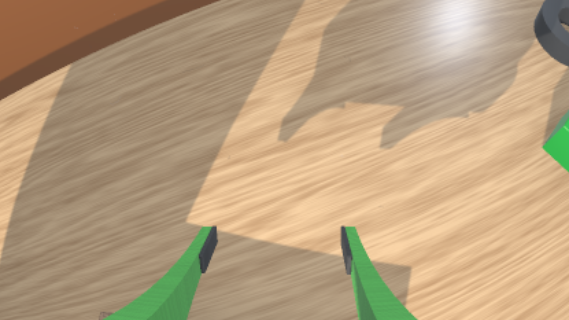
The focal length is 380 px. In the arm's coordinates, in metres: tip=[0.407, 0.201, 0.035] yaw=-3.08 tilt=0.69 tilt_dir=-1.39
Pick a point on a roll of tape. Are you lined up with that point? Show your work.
Roll of tape: pixel (561, 40)
Spot straight below the gripper: (292, 252)
Error right in the image: about 0.198 m
Error up in the image: about 0.128 m
Image right, in the arm's axes = (cos(yaw), sin(yaw)) = (cos(-3.08), sin(-3.08)) = (-0.998, -0.062)
Image up, in the arm's axes = (-sin(yaw), cos(yaw)) = (0.062, -0.998)
Move = error right * image right + error up * image up = 0.198 * (-0.998, -0.062) + 0.128 * (0.062, -0.998) = (-0.190, -0.140) m
New position = tip + move = (0.407, 0.201) + (-0.190, -0.140) = (0.217, 0.061) m
Distance to move = sqrt((-0.190)^2 + (-0.140)^2) = 0.236 m
Lined up (within 0.02 m)? 0.236 >= 0.02, so no
